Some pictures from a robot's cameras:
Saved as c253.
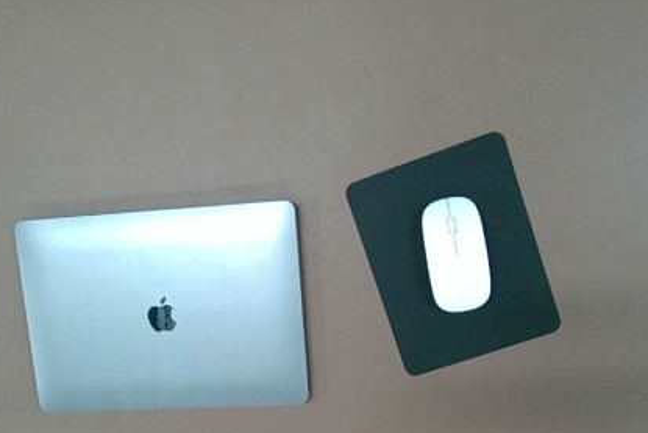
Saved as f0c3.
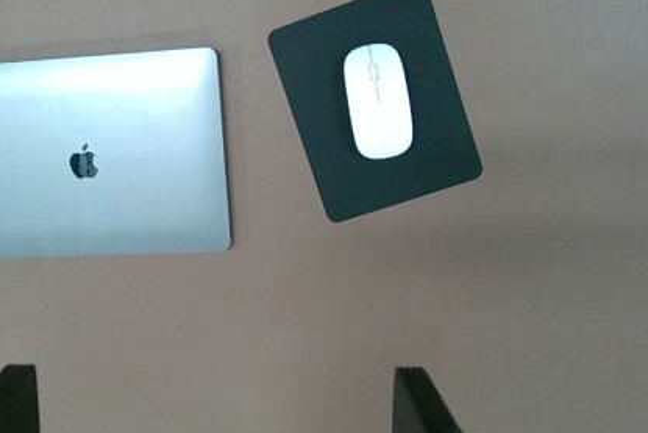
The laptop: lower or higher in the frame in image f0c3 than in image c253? higher
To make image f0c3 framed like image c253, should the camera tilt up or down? up
